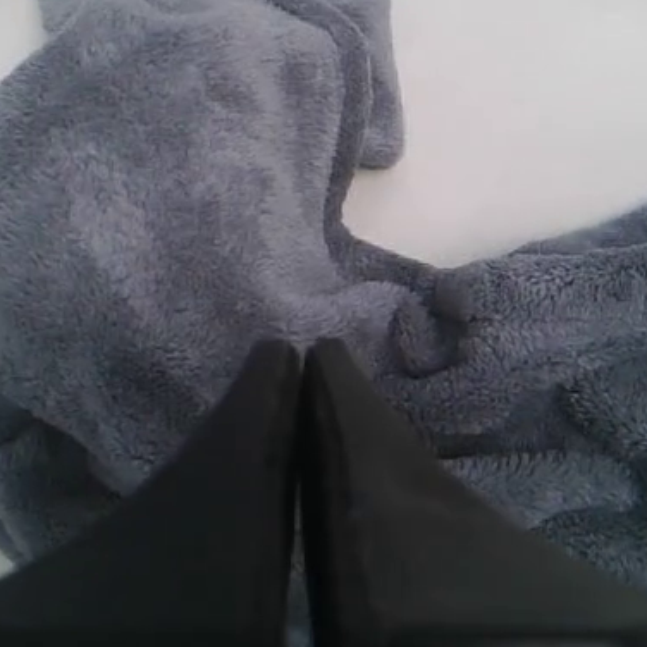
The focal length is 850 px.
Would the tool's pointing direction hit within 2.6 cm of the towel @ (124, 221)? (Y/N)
N

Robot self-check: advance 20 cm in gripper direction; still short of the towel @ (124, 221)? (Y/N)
N

